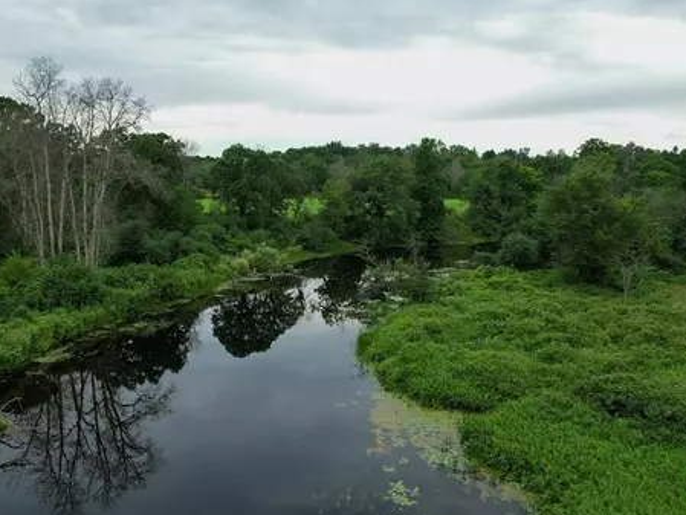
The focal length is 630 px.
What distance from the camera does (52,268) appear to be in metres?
34.8

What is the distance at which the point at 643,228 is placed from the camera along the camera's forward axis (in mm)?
40983

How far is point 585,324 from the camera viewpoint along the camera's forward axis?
2871 cm

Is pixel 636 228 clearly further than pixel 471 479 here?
Yes

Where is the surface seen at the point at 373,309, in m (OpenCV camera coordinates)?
(1.90, 3.23, 38.96)

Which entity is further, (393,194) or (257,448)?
(393,194)

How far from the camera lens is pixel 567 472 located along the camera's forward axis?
16386mm

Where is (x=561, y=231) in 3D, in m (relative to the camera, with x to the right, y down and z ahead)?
(14.62, -1.74, 41.81)

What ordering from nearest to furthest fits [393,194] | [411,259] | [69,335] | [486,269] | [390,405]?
[390,405] → [69,335] → [486,269] → [411,259] → [393,194]

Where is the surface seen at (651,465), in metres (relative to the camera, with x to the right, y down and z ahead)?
(8.10, 5.45, 16.40)

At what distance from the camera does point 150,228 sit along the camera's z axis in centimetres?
5279

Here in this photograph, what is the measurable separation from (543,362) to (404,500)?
33.2 ft

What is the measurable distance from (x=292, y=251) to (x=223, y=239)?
8.84 m

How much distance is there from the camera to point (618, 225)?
40.4 m

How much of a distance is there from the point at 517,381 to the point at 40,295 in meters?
24.4

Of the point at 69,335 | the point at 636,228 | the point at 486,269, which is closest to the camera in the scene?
the point at 69,335

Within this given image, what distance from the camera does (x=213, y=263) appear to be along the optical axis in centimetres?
5122

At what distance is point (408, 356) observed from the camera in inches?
1031

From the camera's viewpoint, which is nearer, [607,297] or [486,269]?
[607,297]

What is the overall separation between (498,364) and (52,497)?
15.6 m

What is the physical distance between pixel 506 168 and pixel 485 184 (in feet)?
10.3

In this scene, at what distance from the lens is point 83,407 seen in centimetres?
2423

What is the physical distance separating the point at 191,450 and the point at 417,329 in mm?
12647
